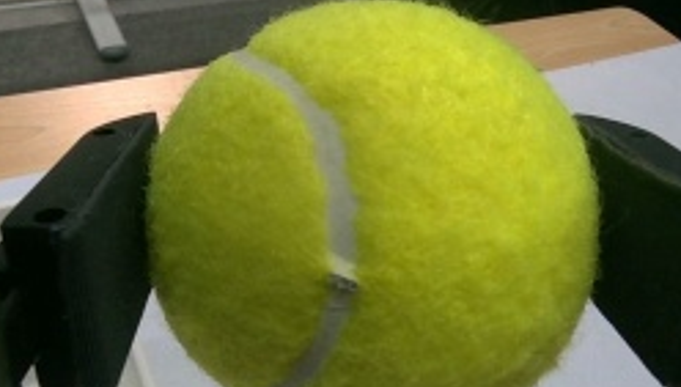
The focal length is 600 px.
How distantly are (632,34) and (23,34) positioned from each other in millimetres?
1478

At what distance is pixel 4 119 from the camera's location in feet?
1.27

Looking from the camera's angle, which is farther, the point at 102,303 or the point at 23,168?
the point at 23,168

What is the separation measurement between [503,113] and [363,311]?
31mm

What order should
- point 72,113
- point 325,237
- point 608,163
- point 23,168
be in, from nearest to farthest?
point 325,237, point 608,163, point 23,168, point 72,113

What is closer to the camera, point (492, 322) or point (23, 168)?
point (492, 322)

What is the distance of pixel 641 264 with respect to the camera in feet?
0.29

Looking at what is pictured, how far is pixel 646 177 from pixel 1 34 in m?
1.76

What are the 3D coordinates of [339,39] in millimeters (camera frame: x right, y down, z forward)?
(0, -21, 80)

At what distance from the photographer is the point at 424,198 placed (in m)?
0.07

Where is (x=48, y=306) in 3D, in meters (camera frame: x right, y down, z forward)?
(-0.038, 0.015, 0.076)

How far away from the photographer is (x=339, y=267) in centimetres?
7.3

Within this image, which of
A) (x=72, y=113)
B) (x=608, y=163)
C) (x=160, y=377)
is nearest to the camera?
(x=608, y=163)

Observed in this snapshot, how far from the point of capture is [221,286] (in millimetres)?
81

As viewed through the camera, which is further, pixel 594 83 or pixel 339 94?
pixel 594 83

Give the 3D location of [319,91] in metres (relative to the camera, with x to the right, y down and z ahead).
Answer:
(-0.003, -0.013, 0.077)

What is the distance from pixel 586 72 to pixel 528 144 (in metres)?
0.51

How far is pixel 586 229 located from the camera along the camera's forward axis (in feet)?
0.28

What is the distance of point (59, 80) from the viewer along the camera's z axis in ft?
4.75

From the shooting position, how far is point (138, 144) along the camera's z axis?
9.7 cm

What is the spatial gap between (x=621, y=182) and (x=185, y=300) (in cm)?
6.9

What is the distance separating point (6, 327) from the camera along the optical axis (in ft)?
0.23

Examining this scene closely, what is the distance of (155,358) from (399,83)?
23.4 cm
